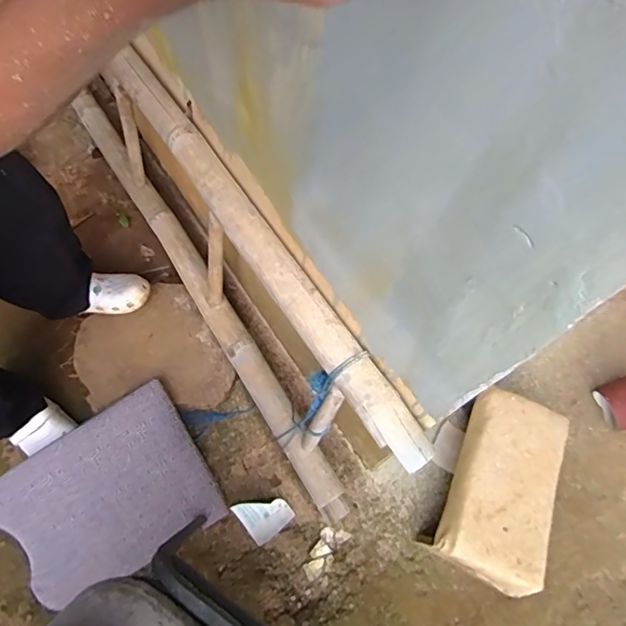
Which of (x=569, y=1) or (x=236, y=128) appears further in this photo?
(x=236, y=128)

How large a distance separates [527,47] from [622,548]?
3.741ft

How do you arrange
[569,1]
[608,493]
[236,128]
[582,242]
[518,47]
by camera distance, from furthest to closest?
1. [608,493]
2. [236,128]
3. [582,242]
4. [518,47]
5. [569,1]

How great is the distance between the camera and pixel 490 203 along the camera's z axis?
38.3cm

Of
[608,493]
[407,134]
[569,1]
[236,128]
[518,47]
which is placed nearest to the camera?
[569,1]

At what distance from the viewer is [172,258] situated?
1.185 metres

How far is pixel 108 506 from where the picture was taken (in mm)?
986

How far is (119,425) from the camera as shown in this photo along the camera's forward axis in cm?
100.6

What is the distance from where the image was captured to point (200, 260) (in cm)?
117.5

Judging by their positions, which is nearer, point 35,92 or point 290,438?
point 35,92

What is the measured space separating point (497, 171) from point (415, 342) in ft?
0.944

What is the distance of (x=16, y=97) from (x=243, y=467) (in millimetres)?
975

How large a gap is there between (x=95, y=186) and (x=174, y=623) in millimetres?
1147

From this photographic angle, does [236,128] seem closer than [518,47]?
No

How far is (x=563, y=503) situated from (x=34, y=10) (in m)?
1.249

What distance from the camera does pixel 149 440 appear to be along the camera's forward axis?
3.328 ft

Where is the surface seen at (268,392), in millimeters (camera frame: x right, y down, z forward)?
(-97, 168, 1056)

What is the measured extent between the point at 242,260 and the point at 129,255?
30.5 centimetres

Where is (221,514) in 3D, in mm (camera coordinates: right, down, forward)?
(-198, 426, 1066)

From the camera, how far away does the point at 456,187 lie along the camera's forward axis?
40.4cm

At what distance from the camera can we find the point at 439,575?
1039 millimetres

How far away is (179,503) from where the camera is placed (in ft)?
3.378

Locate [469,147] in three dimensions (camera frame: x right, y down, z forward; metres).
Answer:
(0.119, -0.127, 0.368)
